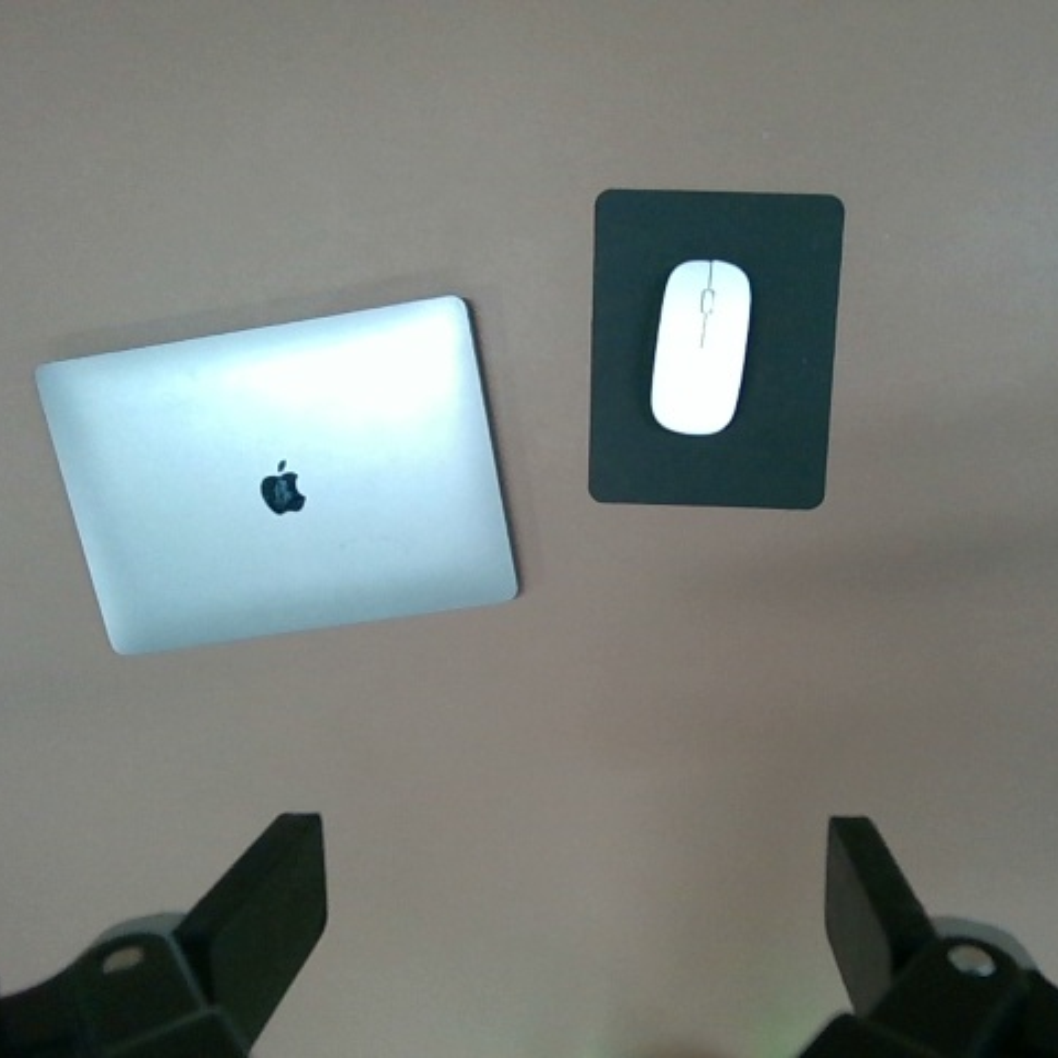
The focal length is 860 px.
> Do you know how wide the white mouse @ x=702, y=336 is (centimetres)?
5.6 centimetres.
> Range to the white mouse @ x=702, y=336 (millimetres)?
554 millimetres.
